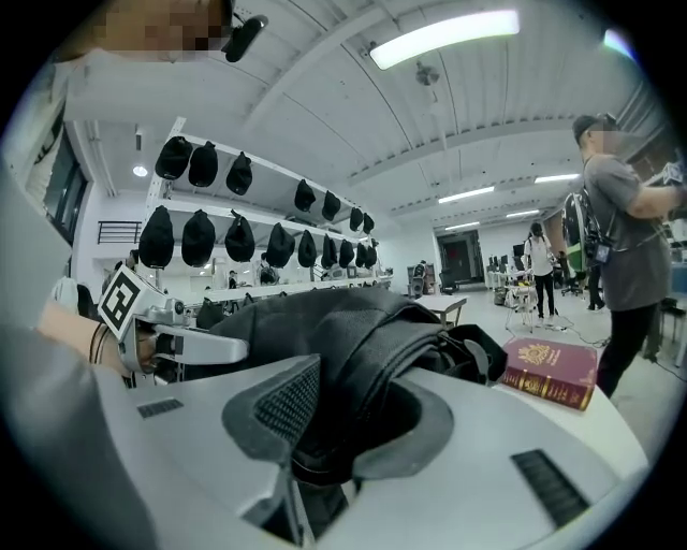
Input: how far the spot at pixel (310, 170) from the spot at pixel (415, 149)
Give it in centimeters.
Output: ~169.7 centimeters
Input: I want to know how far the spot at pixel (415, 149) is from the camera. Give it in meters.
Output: ~1.957 meters
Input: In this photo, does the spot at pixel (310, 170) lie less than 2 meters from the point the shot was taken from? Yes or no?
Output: no
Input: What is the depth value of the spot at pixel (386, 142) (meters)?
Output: ~1.877 meters
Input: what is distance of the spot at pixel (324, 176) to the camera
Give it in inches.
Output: ~101.9 inches
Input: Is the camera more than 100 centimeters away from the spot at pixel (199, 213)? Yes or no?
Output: no
